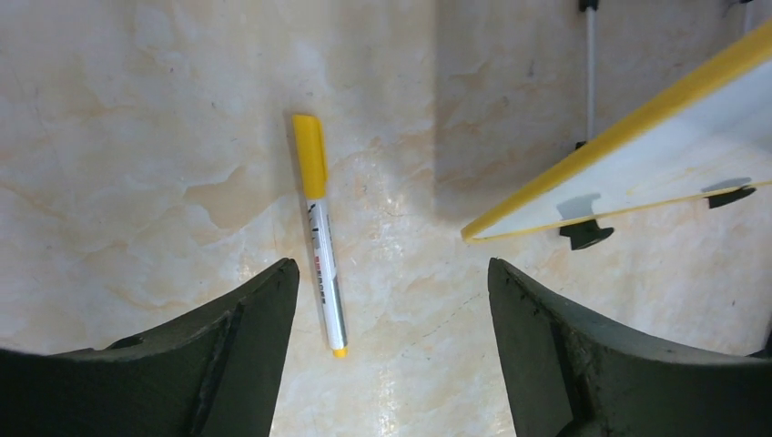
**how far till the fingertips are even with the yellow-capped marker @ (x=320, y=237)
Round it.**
Around 0.04 m forward.

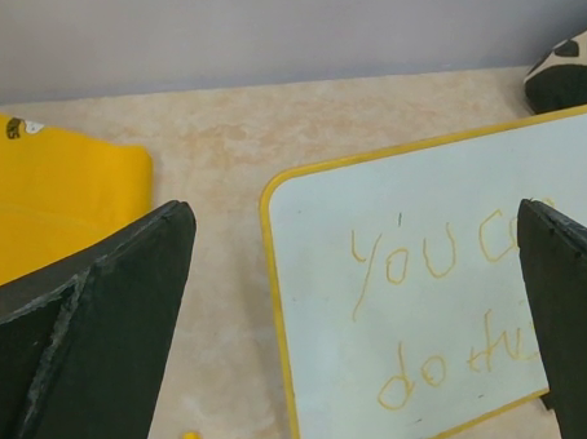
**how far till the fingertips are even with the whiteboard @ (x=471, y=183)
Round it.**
Around 0.18 m forward.

